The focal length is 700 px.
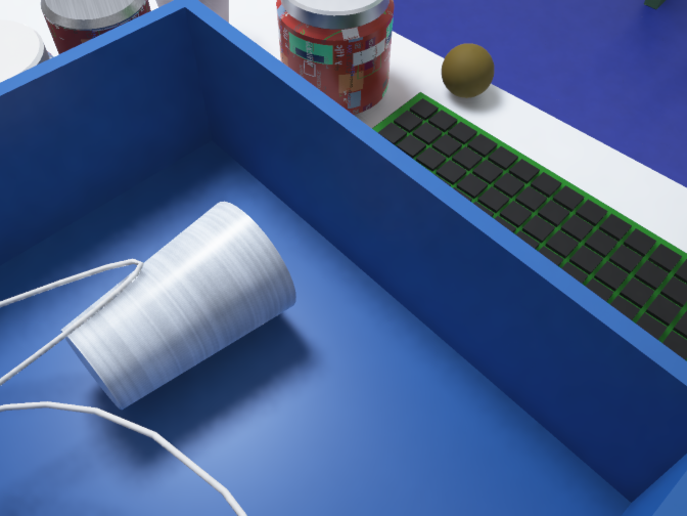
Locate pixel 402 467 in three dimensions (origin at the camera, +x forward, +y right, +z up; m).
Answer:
(0.390, 0.033, -0.117)

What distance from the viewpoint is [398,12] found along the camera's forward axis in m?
2.086

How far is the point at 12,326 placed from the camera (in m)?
0.442

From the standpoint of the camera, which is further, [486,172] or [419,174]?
[486,172]

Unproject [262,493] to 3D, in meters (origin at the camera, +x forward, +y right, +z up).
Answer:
(0.381, -0.044, -0.128)

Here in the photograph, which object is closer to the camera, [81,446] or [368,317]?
[81,446]

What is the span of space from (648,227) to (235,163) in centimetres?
30.6

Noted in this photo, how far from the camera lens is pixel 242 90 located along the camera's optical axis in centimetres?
45.0

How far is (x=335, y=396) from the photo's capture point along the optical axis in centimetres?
41.5

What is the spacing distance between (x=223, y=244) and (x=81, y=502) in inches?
6.21

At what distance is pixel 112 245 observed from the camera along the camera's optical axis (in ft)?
1.573

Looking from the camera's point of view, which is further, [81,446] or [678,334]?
[678,334]

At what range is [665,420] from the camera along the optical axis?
316mm

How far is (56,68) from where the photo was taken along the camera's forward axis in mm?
409

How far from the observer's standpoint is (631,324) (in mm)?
309

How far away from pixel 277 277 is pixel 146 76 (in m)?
0.170

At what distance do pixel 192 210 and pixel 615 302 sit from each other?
293 mm
